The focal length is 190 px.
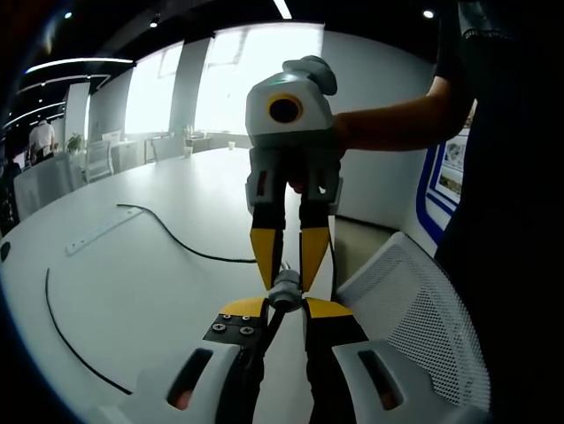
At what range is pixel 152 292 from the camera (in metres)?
0.245

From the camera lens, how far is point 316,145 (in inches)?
6.51

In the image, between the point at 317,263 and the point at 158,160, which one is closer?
the point at 317,263

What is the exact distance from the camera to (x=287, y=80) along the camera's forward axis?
120 mm

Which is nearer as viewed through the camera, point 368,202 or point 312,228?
point 312,228

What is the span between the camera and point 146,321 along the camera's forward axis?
0.628 feet

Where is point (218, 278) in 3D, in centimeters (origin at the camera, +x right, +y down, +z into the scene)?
(-11.8, 12.3, 31.5)

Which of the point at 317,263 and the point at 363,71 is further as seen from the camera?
the point at 363,71

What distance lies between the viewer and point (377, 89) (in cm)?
180.6

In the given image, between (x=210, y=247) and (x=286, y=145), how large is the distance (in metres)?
0.313

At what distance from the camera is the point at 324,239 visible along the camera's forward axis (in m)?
0.135

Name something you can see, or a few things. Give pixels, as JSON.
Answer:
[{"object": "black cable", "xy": [264, 338]}]

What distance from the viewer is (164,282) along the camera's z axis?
27.3cm

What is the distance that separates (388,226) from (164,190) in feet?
8.644

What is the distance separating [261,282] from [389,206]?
2419 millimetres

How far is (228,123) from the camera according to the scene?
2592 millimetres

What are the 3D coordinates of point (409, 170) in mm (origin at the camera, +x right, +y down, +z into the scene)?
(1639, -536, 1962)

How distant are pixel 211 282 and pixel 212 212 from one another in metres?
0.285
